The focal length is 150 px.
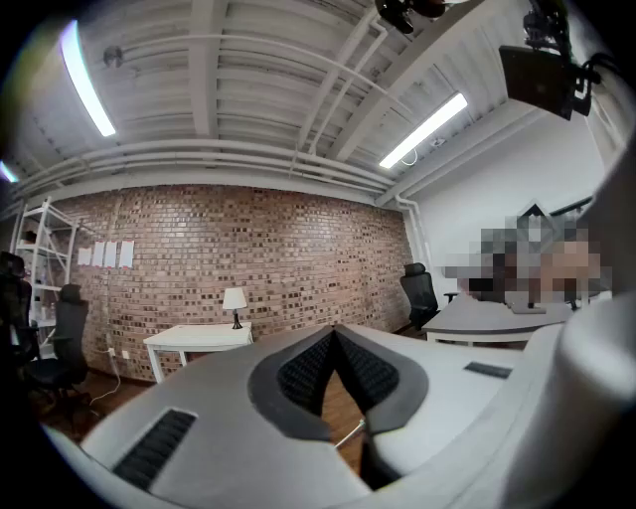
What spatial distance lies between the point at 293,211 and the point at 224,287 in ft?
4.002

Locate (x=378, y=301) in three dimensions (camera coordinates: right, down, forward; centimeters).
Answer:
(78.8, 78.4, 215.0)

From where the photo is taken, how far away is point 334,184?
231.8cm

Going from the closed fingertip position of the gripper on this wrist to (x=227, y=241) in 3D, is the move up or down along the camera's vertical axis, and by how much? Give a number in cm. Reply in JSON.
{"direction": "up", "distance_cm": 15.5}

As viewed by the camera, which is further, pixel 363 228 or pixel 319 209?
pixel 363 228

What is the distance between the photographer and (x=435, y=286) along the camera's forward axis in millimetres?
2318

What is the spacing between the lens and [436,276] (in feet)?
7.601

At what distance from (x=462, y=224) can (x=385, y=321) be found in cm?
202.4

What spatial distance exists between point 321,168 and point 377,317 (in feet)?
7.342

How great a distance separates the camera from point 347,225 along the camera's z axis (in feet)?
7.305

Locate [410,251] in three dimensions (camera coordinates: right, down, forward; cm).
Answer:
(172.7, 1.3, 282.8)

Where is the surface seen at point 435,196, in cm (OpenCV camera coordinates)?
(198.1, -98.2, 227.7)

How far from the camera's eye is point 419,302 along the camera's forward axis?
1670 millimetres

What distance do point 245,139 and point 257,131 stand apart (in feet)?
0.678

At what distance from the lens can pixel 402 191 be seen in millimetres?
2187

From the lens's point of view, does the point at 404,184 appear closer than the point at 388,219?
Yes

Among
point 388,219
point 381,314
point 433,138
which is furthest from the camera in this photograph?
point 388,219

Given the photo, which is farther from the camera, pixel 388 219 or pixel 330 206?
pixel 388 219

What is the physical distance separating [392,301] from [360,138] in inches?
94.00

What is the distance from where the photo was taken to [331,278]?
1.900m

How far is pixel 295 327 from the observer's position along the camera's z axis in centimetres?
155.2

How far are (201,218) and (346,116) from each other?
2.033 meters

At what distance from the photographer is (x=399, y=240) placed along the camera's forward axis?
8.984 feet

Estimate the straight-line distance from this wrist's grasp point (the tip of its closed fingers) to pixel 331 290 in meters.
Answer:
1.811

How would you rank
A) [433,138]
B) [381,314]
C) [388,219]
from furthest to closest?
[388,219] > [381,314] > [433,138]

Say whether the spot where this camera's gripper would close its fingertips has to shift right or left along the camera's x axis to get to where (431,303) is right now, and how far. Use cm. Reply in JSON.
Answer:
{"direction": "right", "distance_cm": 136.3}

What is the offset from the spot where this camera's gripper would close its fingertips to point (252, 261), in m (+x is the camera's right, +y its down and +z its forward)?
(-0.806, 0.072, 1.416)
